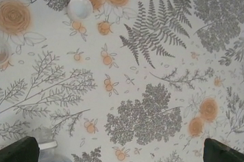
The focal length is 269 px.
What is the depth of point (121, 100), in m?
0.373
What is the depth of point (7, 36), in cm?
30.8
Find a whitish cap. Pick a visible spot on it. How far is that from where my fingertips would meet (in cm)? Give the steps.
Where the fingertips would meet: at (119, 143), depth: about 14.9 cm
Whitish cap: at (79, 6), depth: about 33.9 cm
Forward = object depth - fingertip depth = 33.9 - 14.9 = 19.0 cm
Right of the fingertips: about -4.9 cm
Down from the fingertips: about -14.9 cm
Distance = sqrt(forward^2 + right^2 + down^2) = sqrt(19.0^2 + (-4.9)^2 + (-14.9)^2) = 24.6 cm
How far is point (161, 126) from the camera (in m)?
0.403
